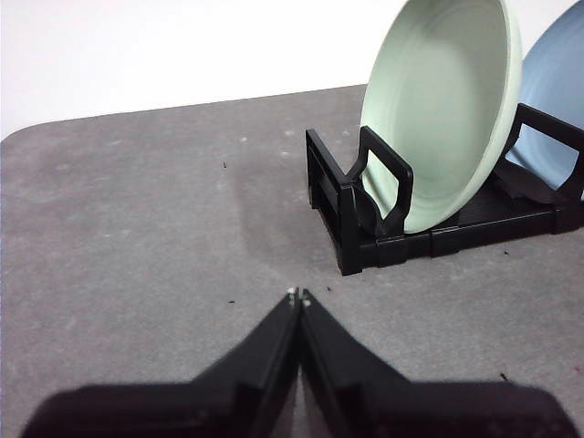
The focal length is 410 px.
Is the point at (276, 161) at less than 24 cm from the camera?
no
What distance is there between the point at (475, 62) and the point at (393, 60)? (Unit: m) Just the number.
0.103
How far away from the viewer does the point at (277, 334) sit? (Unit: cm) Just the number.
9.8
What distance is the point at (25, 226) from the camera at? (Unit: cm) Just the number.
42.7
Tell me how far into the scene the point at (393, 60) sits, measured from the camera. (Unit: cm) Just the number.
39.0
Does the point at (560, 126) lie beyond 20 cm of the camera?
yes
